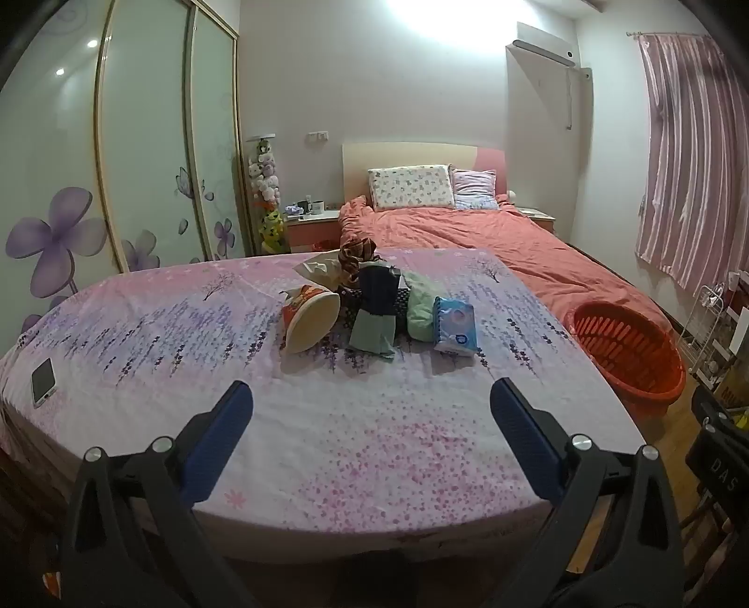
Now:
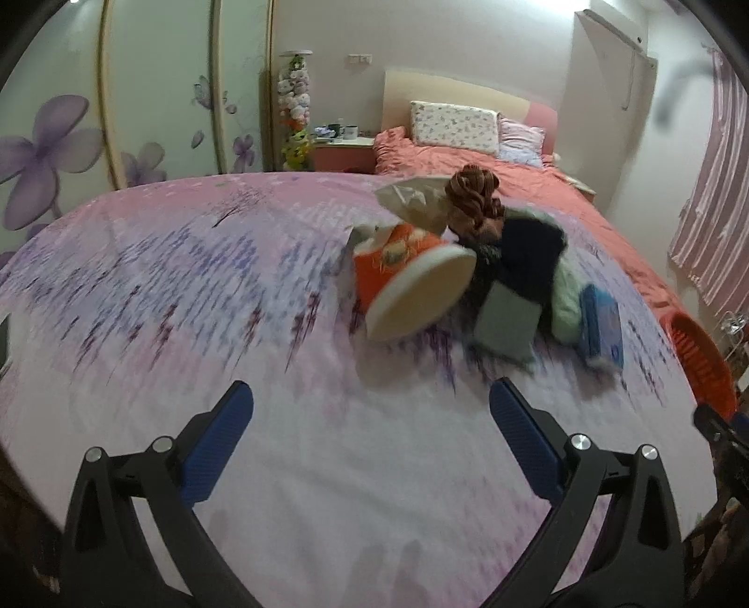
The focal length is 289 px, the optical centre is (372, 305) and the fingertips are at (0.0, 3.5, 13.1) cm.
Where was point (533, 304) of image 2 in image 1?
[385, 318]
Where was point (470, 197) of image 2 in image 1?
[350, 260]
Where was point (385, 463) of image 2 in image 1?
[288, 407]
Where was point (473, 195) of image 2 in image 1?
[352, 259]
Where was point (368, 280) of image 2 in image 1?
[286, 320]
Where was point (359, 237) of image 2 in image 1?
[288, 297]
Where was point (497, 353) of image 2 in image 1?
[365, 351]
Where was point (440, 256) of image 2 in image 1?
[315, 299]
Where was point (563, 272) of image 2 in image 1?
[416, 295]
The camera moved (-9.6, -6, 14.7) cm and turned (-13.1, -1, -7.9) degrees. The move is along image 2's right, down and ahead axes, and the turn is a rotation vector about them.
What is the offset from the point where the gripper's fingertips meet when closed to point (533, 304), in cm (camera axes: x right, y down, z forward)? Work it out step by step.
Same point in image 1: (385, 318)
Lens distortion: too large to triangulate
Depth ≈ 19.3 cm
Right of the camera ≈ 12.2 cm
Down from the camera ≈ -0.1 cm
From the fingertips = (right, down, depth) - fingertips = (12.2, -0.1, 19.3) - (0.0, 3.5, 13.1) = (12.2, -3.6, 6.2) cm
Would closing now pinch that exact spot? no
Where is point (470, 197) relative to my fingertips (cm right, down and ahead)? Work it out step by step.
Same point in image 1: (350, 260)
Lens distortion: too large to triangulate
Depth ≈ 24.0 cm
Right of the camera ≈ 9.0 cm
Down from the camera ≈ -9.9 cm
From the fingertips = (right, down, depth) - fingertips = (9.0, -9.9, 24.0) - (0.0, 3.5, 13.1) = (9.0, -13.4, 10.9) cm
Would closing now pinch that exact spot? no
